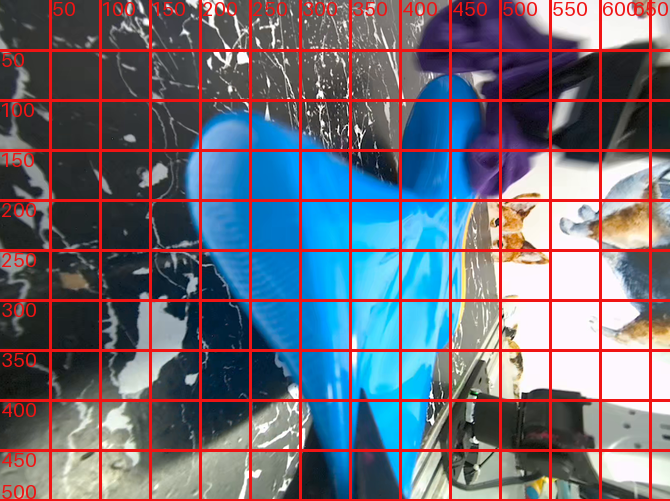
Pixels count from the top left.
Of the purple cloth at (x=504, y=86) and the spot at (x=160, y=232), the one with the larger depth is the purple cloth at (x=504, y=86).
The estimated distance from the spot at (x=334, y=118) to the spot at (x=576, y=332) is 65.9 cm.
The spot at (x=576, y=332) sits 56.9 cm from the camera.
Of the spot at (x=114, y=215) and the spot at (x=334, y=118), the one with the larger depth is the spot at (x=334, y=118).
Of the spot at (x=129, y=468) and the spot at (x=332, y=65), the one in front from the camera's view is the spot at (x=129, y=468).
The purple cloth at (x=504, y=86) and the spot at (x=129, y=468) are 32.7 cm apart.
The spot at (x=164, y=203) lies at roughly 13.8 cm from the camera.
